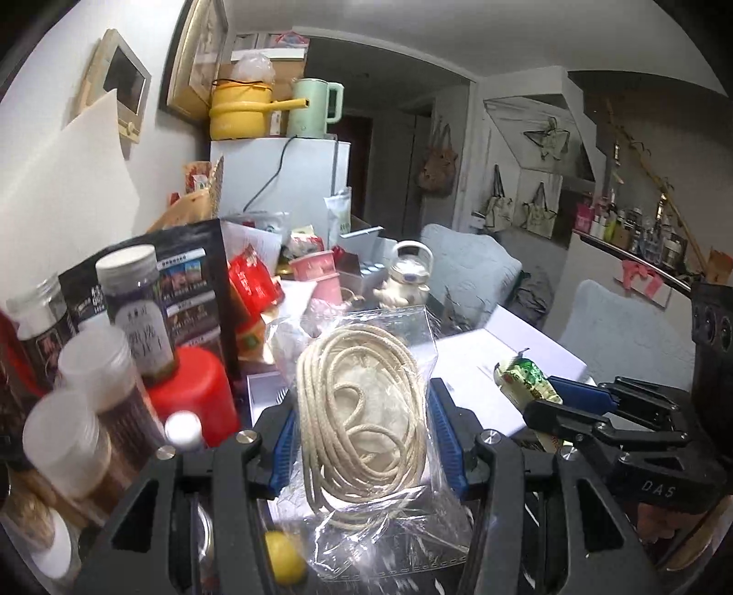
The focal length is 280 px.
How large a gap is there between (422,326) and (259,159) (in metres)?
0.941

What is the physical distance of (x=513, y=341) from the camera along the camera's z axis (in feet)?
1.530

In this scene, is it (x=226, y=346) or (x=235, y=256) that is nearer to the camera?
(x=226, y=346)

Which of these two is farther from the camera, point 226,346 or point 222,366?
point 226,346

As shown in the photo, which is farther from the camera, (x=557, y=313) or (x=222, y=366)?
(x=557, y=313)

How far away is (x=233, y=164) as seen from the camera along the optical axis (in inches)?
31.51

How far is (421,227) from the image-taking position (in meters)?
2.623

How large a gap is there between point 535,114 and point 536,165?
48.9 centimetres

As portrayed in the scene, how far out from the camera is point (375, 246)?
2.567 feet

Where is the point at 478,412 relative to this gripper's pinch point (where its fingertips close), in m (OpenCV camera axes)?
(0.151, 0.102, 0.205)

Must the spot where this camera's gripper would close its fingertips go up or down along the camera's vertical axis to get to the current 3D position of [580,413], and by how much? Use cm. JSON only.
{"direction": "down", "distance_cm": 2.1}

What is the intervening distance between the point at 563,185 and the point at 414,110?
69.30 inches

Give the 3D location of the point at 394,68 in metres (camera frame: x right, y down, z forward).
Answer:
(0.232, -1.914, 1.614)

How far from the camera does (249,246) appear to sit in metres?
0.507

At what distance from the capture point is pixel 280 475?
68 mm

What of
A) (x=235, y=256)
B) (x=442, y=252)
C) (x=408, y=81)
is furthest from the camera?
(x=408, y=81)

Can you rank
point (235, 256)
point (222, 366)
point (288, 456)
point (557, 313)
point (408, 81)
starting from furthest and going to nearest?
1. point (408, 81)
2. point (557, 313)
3. point (235, 256)
4. point (222, 366)
5. point (288, 456)

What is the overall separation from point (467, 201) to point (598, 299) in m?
1.554

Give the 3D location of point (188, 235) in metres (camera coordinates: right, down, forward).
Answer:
(-0.207, -0.087, 0.274)

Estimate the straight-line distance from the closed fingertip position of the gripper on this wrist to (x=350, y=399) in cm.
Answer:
3.2

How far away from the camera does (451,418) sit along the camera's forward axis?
8.8 centimetres

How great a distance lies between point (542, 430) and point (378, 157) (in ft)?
12.899

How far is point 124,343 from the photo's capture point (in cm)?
13.1

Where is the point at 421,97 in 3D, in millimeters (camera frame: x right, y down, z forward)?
(568, -2143, 2208)

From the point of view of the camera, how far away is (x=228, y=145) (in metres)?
0.763

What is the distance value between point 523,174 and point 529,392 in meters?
2.530

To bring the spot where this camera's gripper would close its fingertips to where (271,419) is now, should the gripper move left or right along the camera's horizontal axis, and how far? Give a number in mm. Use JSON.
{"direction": "left", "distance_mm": 31}
